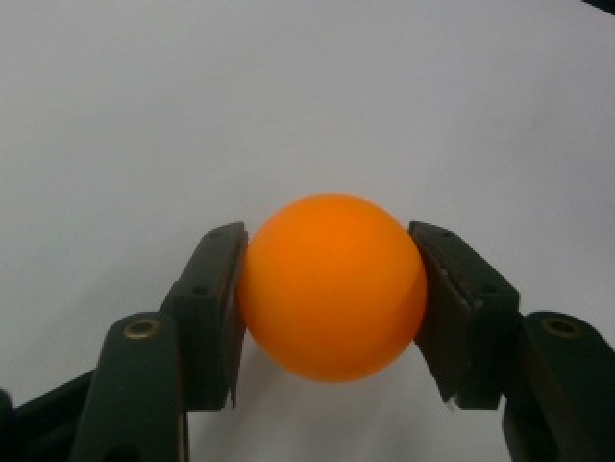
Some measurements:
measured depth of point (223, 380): 7.3cm
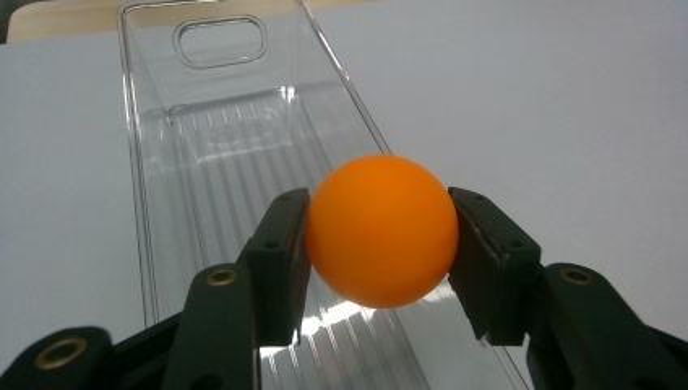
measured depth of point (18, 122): 23.0cm
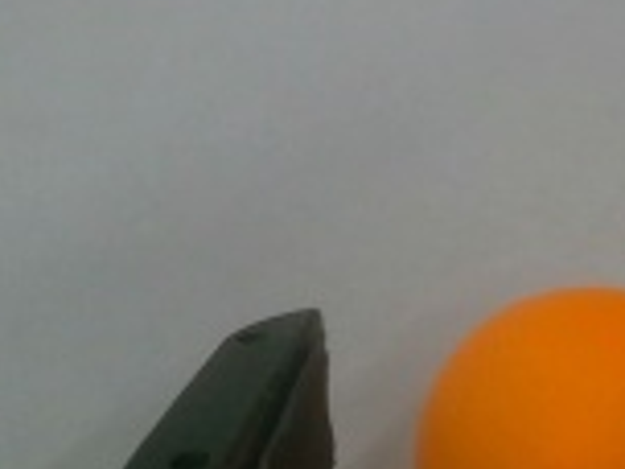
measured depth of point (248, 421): 7.5cm
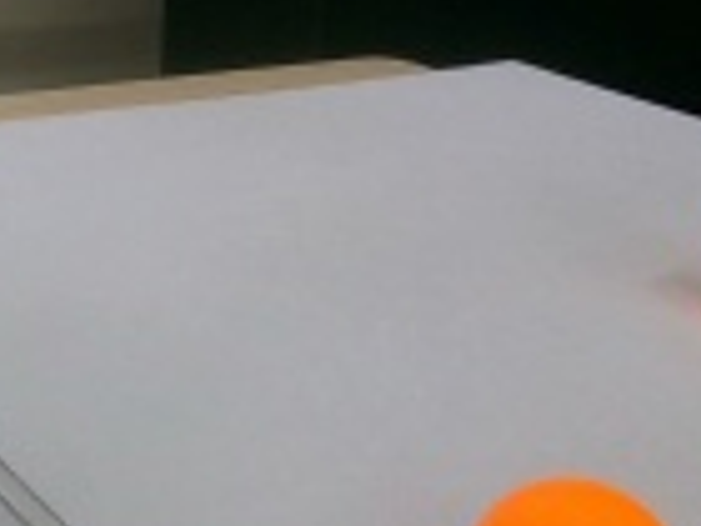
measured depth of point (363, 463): 28.4cm
